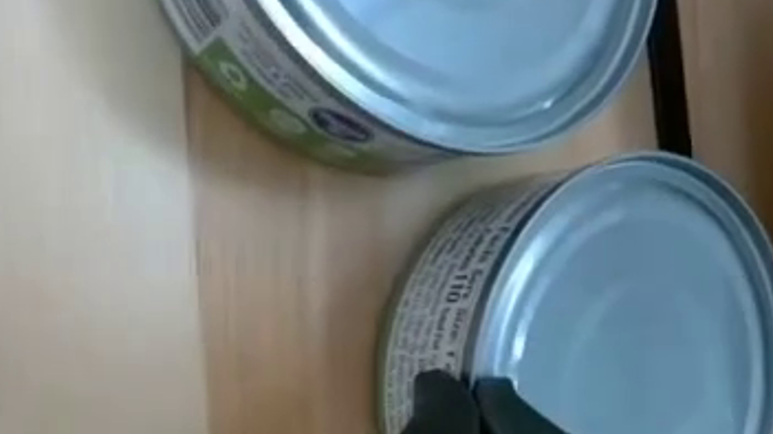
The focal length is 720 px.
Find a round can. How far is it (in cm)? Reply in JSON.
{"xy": [415, 20], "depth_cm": 11.1}
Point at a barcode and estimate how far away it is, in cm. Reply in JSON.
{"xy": [194, 1], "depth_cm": 11.1}
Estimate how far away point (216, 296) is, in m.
0.127
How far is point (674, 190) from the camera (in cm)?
13.4
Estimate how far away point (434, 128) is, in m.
0.113
